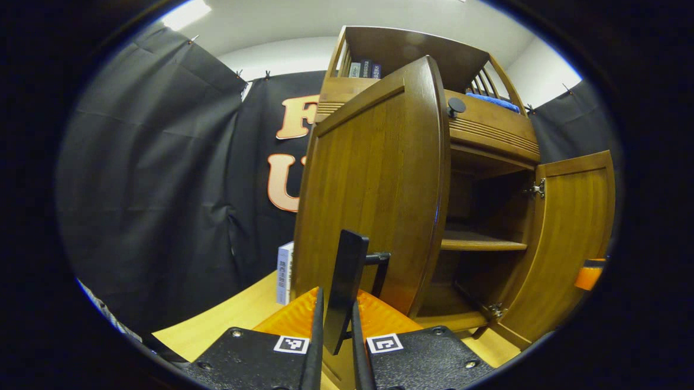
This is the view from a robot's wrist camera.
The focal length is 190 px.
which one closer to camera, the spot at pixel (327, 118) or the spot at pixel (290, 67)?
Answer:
spot at pixel (327, 118)
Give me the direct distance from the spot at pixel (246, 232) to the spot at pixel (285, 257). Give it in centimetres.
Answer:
56.9
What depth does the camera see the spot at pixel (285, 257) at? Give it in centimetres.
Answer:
53.5
